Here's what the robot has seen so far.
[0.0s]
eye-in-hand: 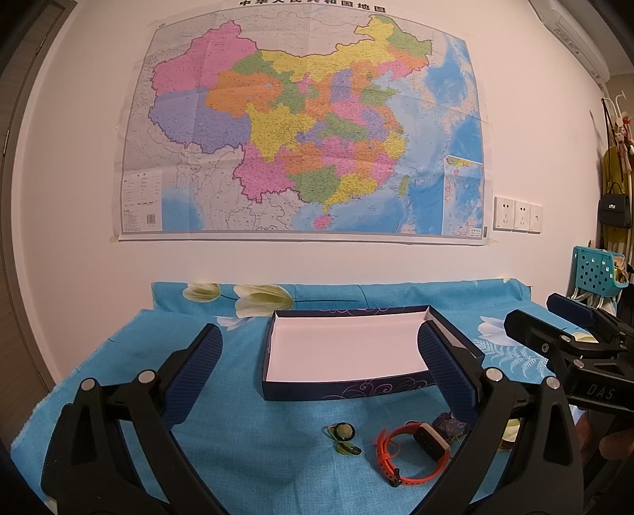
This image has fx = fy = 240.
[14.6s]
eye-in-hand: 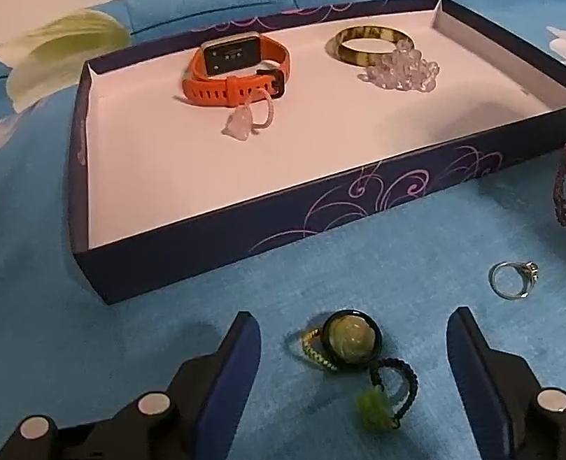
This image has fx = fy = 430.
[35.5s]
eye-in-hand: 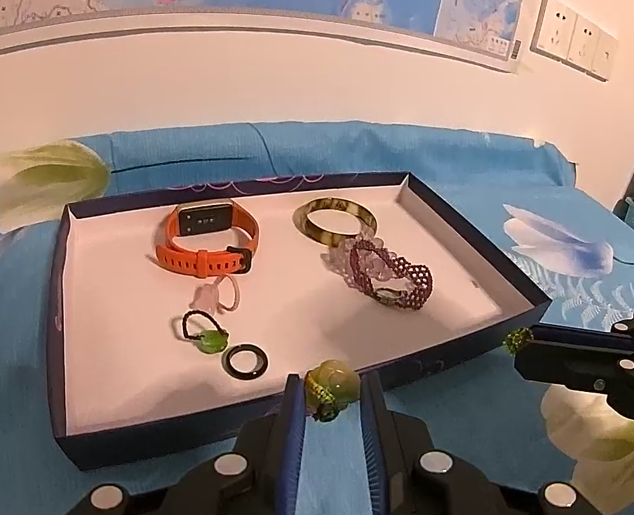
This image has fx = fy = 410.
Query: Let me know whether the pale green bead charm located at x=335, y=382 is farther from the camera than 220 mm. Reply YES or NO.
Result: NO.
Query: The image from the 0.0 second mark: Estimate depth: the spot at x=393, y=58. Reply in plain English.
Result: 415 mm from the camera.
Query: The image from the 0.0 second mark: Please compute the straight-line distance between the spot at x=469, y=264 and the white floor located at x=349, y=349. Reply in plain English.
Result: 400 mm
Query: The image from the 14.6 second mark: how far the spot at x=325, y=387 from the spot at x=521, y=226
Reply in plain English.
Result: ~117 mm
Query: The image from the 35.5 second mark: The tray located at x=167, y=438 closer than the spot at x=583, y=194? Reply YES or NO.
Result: YES.
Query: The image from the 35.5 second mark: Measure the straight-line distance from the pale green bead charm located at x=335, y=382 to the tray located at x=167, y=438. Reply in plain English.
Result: That's roughly 85 mm.
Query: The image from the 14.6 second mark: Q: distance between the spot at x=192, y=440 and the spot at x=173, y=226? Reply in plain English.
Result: About 89 mm, straight-line.
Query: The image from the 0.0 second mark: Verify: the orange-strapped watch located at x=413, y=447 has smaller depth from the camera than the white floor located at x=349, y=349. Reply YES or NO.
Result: YES.
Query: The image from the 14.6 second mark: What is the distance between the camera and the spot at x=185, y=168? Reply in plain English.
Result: About 218 mm.
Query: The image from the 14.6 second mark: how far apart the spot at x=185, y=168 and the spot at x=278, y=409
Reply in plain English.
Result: approx 133 mm
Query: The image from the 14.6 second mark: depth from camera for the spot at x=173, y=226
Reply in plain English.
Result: Roughly 151 mm.
